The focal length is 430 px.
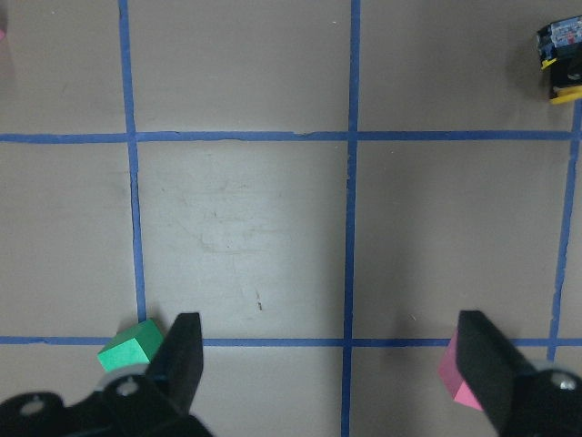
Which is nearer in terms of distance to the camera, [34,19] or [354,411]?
[34,19]

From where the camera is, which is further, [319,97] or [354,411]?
[354,411]

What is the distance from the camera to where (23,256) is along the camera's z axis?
1.584 feet

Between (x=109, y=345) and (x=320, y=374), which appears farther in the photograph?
(x=320, y=374)

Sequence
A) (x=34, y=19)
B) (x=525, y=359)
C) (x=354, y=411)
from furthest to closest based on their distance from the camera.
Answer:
(x=354, y=411), (x=34, y=19), (x=525, y=359)

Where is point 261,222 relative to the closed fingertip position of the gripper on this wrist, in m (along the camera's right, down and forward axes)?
(-0.053, -0.033, 0.314)

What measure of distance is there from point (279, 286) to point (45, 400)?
0.394 metres

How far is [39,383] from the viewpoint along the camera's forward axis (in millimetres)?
510

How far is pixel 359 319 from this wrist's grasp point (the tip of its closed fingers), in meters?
0.347

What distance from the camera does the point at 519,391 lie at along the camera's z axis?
105 millimetres

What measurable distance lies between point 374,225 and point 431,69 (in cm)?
17.4

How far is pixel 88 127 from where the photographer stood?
0.457 metres

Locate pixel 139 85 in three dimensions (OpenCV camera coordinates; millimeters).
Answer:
(-168, -140, 450)

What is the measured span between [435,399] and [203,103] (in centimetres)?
43.3

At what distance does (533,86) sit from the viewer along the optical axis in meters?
0.445

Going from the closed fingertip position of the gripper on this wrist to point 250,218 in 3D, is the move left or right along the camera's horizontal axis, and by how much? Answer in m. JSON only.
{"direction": "left", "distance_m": 0.065}

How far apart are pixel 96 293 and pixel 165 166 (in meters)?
0.170

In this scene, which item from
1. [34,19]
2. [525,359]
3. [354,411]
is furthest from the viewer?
[354,411]

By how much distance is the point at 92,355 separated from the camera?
1.650 feet

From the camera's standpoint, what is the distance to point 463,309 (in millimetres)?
501

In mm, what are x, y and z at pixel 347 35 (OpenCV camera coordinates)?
(51, -187, 439)

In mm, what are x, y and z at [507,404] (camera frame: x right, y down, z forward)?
(53, 47, 107)

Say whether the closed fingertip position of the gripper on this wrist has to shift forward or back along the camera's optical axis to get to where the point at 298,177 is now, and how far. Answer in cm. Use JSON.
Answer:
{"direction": "forward", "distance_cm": 30.5}

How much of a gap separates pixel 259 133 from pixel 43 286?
30.6cm

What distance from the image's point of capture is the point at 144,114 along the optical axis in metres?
0.455

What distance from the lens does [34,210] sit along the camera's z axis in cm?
47.4

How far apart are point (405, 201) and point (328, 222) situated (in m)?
0.087
